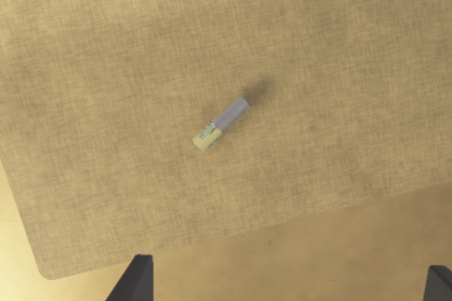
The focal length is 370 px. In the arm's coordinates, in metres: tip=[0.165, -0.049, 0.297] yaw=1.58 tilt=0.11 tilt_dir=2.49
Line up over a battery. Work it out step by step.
Battery: at (222, 123)
Going straight down, the gripper lands at: (226, 146)
Error right in the image: about -0.006 m
Error up in the image: about 0.025 m
Image right, in the arm's axes = (cos(yaw), sin(yaw)) = (cos(1.58), sin(1.58)) = (-0.009, 1.000)
Image up, in the arm's axes = (-sin(yaw), cos(yaw)) = (-1.000, -0.009)
Move = error right * image right + error up * image up = -0.006 * (-0.009, 1.000) + 0.025 * (-1.000, -0.009) = (-0.025, -0.006) m
New position = tip + move = (0.165, -0.049) + (-0.025, -0.006) = (0.140, -0.055) m
Distance to move = sqrt((-0.025)^2 + (-0.006)^2) = 0.026 m
Lined up before the move (within 0.02 m)? 0.026 >= 0.02, so no
